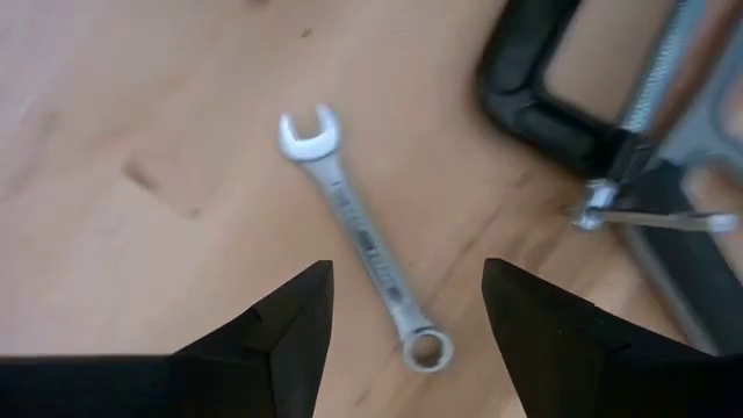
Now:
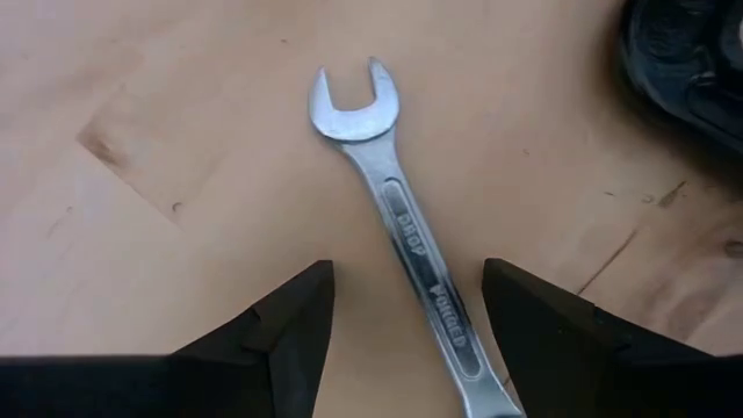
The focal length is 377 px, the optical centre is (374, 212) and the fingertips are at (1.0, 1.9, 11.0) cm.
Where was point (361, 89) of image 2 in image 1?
[313, 124]
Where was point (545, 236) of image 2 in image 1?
[443, 211]
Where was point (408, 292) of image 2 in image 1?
[353, 255]
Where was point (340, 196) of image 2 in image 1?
[303, 198]
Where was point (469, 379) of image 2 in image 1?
[398, 306]
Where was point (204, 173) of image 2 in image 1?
[212, 189]
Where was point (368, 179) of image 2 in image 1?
[321, 185]
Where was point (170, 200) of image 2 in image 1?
[190, 208]
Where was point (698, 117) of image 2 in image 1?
[526, 131]
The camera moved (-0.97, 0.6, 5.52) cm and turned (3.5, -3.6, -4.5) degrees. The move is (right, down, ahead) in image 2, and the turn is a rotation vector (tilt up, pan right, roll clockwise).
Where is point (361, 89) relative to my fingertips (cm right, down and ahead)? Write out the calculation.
In image 1: (313, 124)
Lens distortion: small
Without the rotation = (313, 124) rotated by (-3.5, 3.6, 4.5) degrees = (344, 145)
Parallax in y = 145 − 89 = 56 px
Pixels from centre = 145 − 212 = -67 px
Depth = (focal length × move down − pixels from centre × move ahead) ÷ parallax = (377 × 0.6 − (-67) × 5.52) ÷ 56 = (226.2 − (-369.84)) ÷ 56 = 596.04 ÷ 56 = 10.6 cm
Right of the camera = (x − centre x) × depth ÷ focal length = (361 − 374) × 10.6 ÷ 377 = -0.4 cm
Down from the camera = (y − centre y) × depth ÷ focal length = (89 − 212) × 10.6 ÷ 377 = -3.5 cm
Offset = (right, down, depth) − fingertips = (-0.4, -3.5, 10.6) − (1.0, 1.9, 11.0) = (-1.4, -5.4, -0.4) cm
Would the fingertips close on that exact spot? no
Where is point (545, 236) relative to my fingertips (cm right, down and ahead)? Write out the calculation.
In image 1: (443, 211)
Lens distortion: small
Without the rotation = (443, 211) rotated by (-3.5, 3.6, 4.5) degrees = (467, 241)
Parallax in x = 467 − 545 = -78 px
Pixels from centre = 467 − 374 = 93 px
Depth = (focal length × move right − pixels from centre × move ahead) ÷ parallax = (377 × (-0.97) − 93 × 5.52) ÷ (-78) = (-365.69 − 513.36) ÷ (-78) = -879.05 ÷ (-78) = 11.3 cm
Right of the camera = (x − centre x) × depth ÷ focal length = (545 − 374) × 11.3 ÷ 377 = 5.1 cm
Down from the camera = (y − centre y) × depth ÷ focal length = (236 − 212) × 11.3 ÷ 377 = 0.7 cm
Offset = (right, down, depth) − fingertips = (5.1, 0.7, 11.3) − (1.0, 1.9, 11.0) = (4.1, -1.2, 0.3) cm
Would the fingertips close on that exact spot? maybe
